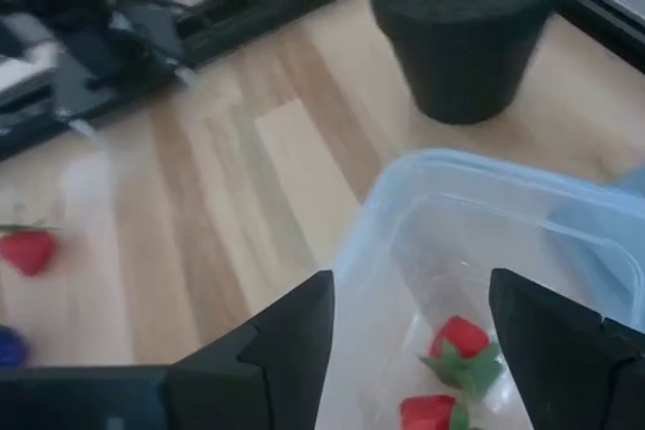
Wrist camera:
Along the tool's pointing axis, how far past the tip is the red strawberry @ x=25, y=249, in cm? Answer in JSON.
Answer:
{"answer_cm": 15.9}
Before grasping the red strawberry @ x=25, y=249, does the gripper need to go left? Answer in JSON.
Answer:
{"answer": true}
